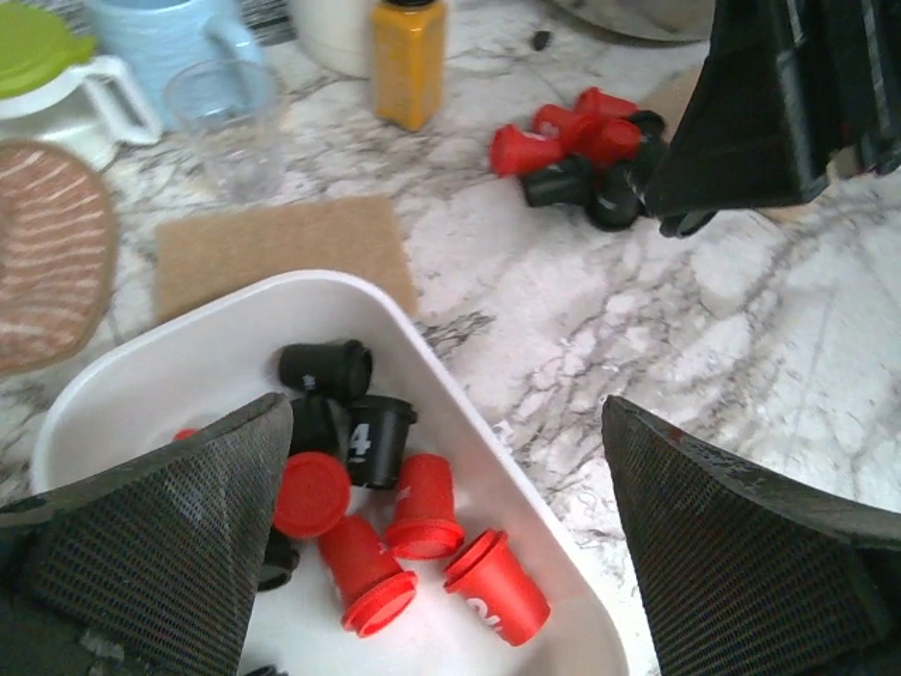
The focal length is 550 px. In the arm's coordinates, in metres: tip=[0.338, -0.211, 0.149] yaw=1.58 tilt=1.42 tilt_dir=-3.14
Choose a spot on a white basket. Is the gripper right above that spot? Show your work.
White basket: pixel (189, 372)
Spot straight below the gripper: (417, 509)
Offset right in the image ~ -0.113 m
Offset up in the image ~ 0.063 m
Image right, in the arm's axes = (cos(yaw), sin(yaw)) = (cos(1.58), sin(1.58)) = (-0.009, 1.000)
Image up, in the arm's axes = (-sin(yaw), cos(yaw)) = (-1.000, -0.009)
Move = offset right * image right + offset up * image up = -0.113 * (-0.009, 1.000) + 0.063 * (-1.000, -0.009) = (-0.062, -0.114) m
New position = tip + move = (0.338, -0.211) + (-0.062, -0.114) = (0.276, -0.325) m
Distance to move = sqrt((-0.062)**2 + (-0.114)**2) = 0.130 m
Lined up (within 0.02 m)? 0.130 >= 0.02, so no
